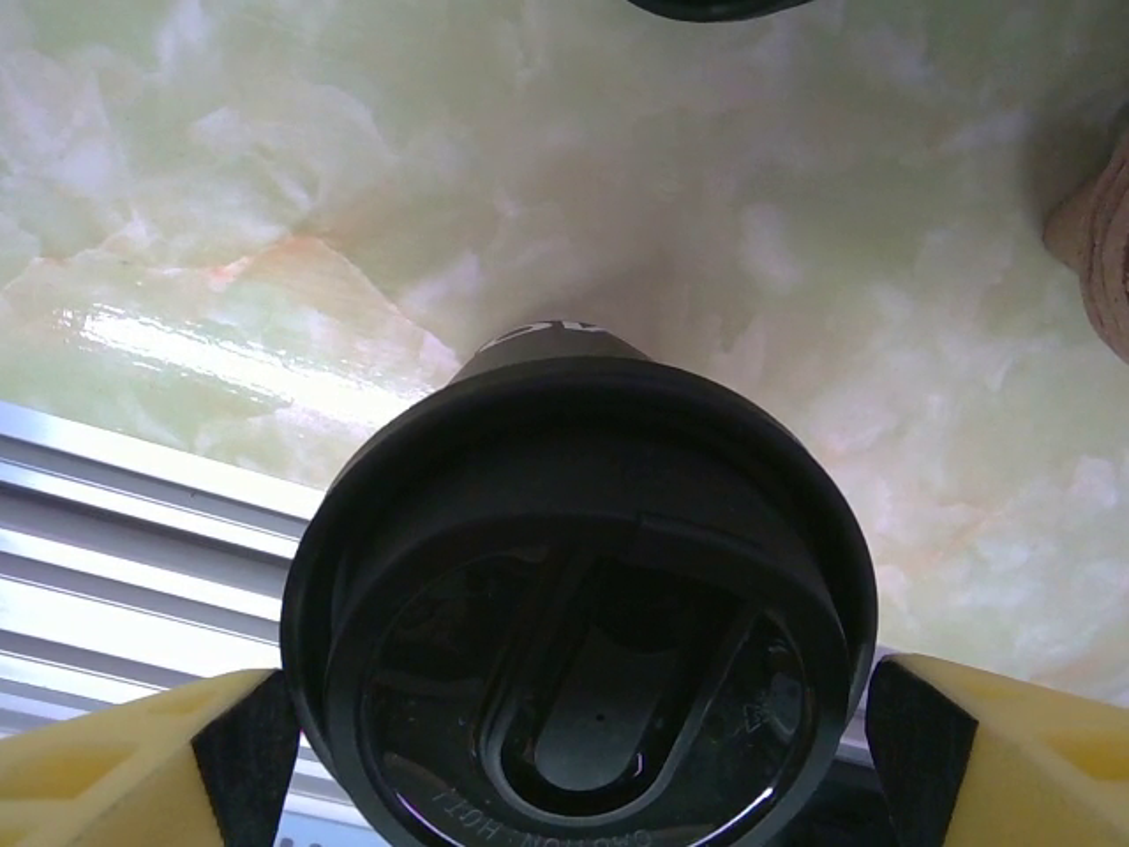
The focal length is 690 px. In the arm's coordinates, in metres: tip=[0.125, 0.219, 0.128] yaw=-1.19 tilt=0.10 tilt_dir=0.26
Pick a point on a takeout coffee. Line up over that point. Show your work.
Takeout coffee: at (583, 653)
Spot straight below the gripper: (582, 693)
Error right in the image ≈ 0.000 m
Error up in the image ≈ 0.011 m
Image right, in the arm's axes = (cos(yaw), sin(yaw)) = (cos(-1.19), sin(-1.19)) = (0.372, -0.928)
Image up, in the arm's axes = (-sin(yaw), cos(yaw)) = (0.928, 0.372)
Move = error right · image right + error up · image up = 0.000 · (0.372, -0.928) + 0.011 · (0.928, 0.372) = (0.010, 0.004) m
Goal = tip + move = (0.125, 0.219) + (0.010, 0.004) = (0.135, 0.223) m
Distance to move = √(0.010² + 0.004²) = 0.011 m
Already lined up (within 0.02 m)? 0.011 < 0.02, so yes
